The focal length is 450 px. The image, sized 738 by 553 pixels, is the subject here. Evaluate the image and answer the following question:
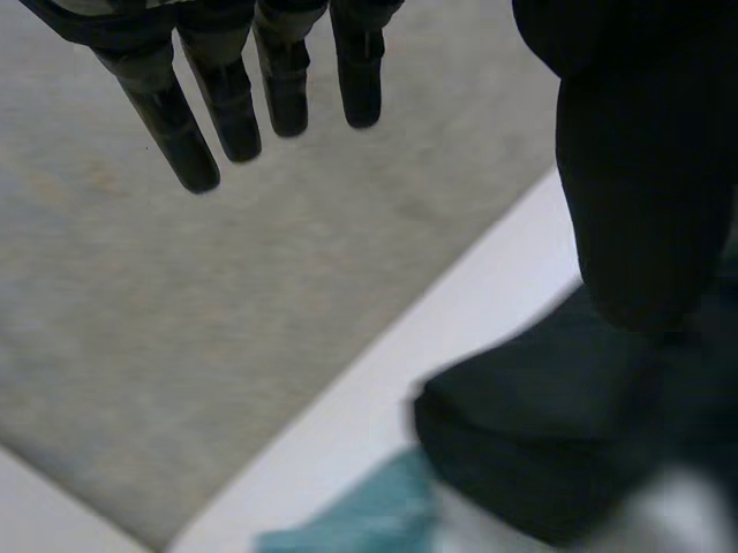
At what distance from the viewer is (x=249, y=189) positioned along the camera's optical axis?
59.8 cm

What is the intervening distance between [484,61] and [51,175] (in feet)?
1.950

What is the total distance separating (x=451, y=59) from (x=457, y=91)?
0.147ft

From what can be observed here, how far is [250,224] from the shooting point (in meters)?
0.605

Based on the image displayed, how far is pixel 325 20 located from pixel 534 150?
35.7cm

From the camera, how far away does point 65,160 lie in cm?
54.0

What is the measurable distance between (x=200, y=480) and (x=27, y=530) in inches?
7.70

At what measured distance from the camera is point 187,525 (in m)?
0.634

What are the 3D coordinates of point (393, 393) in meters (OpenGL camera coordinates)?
(0.027, -0.128, -0.513)

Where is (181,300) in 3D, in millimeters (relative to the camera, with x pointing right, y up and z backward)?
(-249, -26, -596)

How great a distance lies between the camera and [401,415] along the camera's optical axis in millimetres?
465

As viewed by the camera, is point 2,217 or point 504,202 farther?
point 504,202

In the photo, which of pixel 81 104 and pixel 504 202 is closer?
pixel 81 104

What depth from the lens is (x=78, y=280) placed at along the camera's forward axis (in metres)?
0.562

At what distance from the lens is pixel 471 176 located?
0.674m

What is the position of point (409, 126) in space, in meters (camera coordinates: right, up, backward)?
(0.056, 0.219, -0.641)

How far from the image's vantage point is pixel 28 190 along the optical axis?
0.535 metres

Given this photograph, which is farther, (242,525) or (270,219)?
(270,219)

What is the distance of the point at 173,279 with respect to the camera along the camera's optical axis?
23.20 inches

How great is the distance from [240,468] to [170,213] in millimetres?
370

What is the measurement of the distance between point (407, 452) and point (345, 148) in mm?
412
